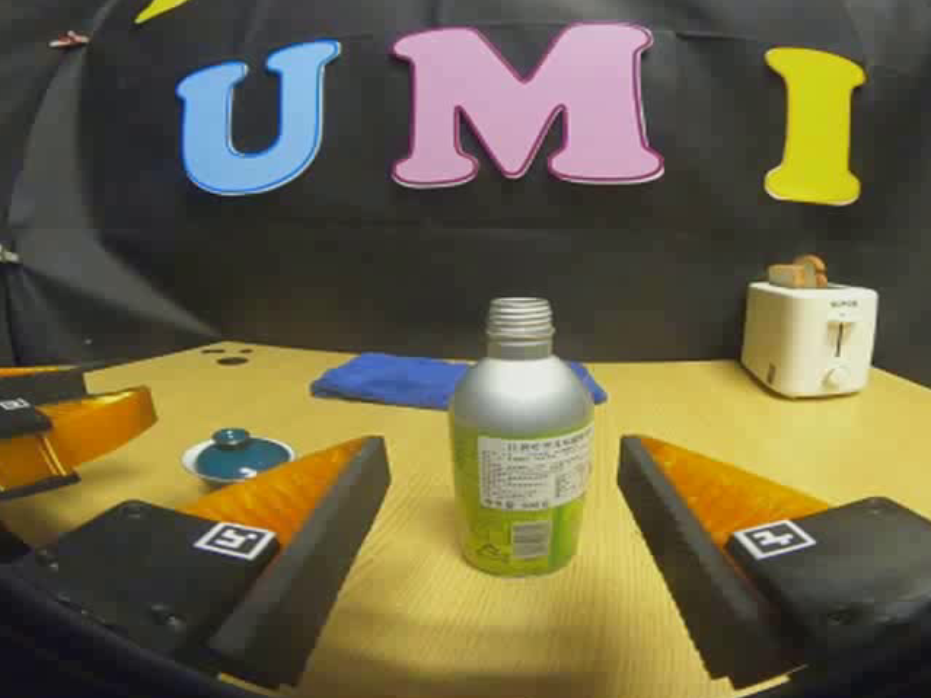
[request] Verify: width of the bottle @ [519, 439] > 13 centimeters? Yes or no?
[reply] No
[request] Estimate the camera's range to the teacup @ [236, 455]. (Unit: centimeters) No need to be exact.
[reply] 28
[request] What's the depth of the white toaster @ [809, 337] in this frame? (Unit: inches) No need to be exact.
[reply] 18
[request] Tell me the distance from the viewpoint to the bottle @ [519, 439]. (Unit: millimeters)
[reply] 196
